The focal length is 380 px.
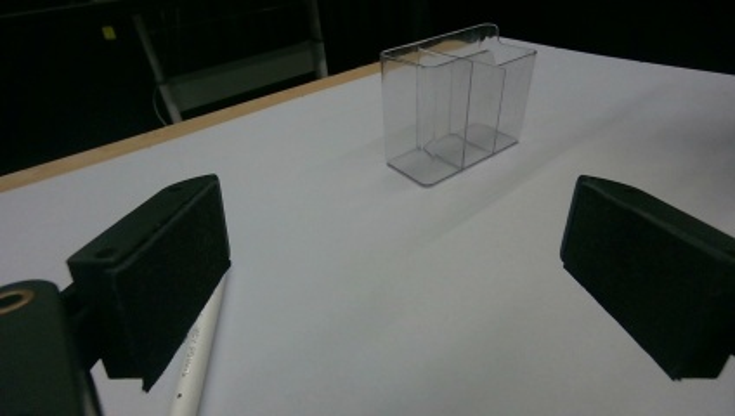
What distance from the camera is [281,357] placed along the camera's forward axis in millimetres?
210

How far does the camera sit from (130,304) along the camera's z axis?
0.062 meters

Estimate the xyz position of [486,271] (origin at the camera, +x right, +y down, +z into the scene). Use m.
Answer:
(0.078, 0.041, 0.248)

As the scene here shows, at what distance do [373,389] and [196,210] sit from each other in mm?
151

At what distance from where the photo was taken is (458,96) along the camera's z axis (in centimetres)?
29.3

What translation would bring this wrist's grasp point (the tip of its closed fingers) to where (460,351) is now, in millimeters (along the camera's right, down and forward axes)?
(46, 82, 97)

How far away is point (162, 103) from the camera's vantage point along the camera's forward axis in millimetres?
1710

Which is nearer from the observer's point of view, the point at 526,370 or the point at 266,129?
the point at 526,370

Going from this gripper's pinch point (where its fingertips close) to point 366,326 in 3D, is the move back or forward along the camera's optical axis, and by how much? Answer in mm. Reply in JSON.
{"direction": "forward", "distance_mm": 114}

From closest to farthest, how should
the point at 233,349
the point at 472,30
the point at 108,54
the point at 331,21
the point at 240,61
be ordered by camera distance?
1. the point at 233,349
2. the point at 472,30
3. the point at 108,54
4. the point at 240,61
5. the point at 331,21

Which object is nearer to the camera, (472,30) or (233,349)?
(233,349)

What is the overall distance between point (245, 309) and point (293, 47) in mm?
1944

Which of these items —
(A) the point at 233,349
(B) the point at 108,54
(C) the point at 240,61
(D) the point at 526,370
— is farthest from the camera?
(C) the point at 240,61

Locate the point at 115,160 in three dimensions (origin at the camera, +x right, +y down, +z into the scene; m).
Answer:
(-0.284, -0.054, 0.421)

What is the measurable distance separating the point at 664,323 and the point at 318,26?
2085mm

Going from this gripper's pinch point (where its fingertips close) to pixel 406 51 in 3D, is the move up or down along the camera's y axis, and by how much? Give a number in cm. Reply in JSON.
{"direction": "up", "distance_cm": 12.9}

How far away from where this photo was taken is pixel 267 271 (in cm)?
26.5

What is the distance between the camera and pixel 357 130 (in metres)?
0.428

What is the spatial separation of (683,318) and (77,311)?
0.098 m

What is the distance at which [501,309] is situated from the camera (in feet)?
0.734

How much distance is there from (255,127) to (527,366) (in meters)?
0.390

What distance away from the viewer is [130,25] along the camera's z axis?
59.73 inches

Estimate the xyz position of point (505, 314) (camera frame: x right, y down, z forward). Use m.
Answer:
(0.081, 0.062, 0.221)

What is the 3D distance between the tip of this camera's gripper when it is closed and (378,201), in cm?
21.0

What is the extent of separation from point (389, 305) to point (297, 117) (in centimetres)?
31.6

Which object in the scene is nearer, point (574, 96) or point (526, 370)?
point (526, 370)

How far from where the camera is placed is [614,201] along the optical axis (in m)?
0.073
